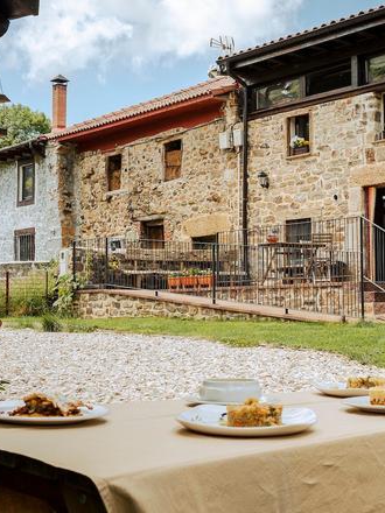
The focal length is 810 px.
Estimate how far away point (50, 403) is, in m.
2.311
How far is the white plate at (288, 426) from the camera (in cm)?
217.1
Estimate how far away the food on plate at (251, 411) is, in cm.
214.1
